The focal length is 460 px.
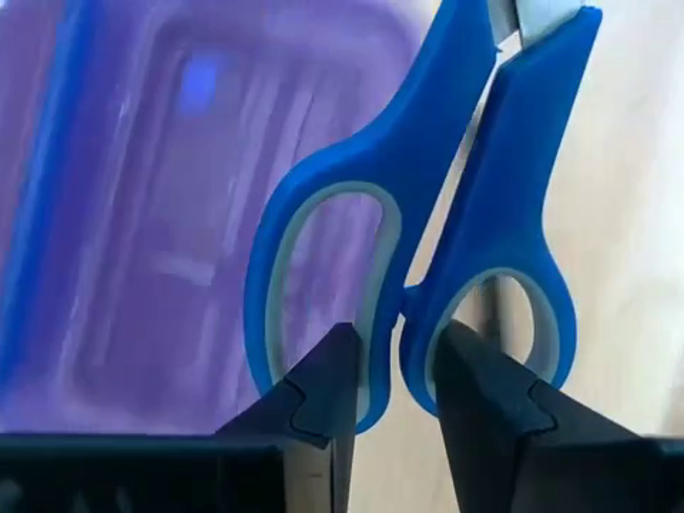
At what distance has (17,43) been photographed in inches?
8.81

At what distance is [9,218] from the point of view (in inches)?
8.87

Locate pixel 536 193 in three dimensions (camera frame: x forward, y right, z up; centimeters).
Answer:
(9.9, 4.1, 1.4)

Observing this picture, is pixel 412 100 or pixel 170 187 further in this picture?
pixel 170 187

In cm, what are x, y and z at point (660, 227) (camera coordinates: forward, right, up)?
(23.1, 15.9, 1.4)

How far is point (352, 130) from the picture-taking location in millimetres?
226

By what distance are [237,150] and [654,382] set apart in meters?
0.239

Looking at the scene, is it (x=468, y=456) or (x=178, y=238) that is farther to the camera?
(x=178, y=238)

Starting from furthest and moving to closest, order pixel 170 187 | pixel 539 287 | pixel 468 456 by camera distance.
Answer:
pixel 170 187 → pixel 539 287 → pixel 468 456

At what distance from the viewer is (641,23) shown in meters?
0.228

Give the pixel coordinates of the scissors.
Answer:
(423, 271)

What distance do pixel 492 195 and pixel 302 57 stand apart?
0.534 ft

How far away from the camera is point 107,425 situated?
8.93 inches

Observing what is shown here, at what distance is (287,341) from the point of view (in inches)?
8.97

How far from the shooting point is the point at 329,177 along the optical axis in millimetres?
90

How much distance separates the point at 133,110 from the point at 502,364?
0.704 feet

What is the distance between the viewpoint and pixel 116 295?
22.7cm

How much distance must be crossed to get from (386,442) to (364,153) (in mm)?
183
